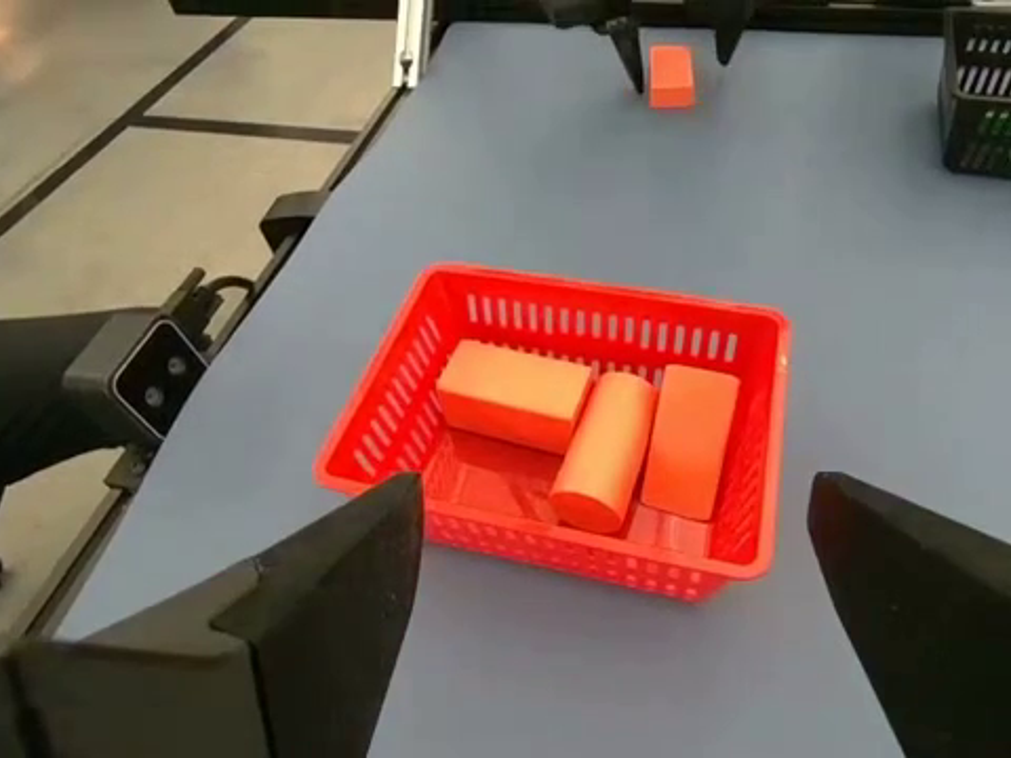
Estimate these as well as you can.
* **the red tray near (601, 325) real width:** 5.8 in.
* **straight-line distance the red tray near (601, 325) to the orange cylinder near (605, 453):** 2.2 in.
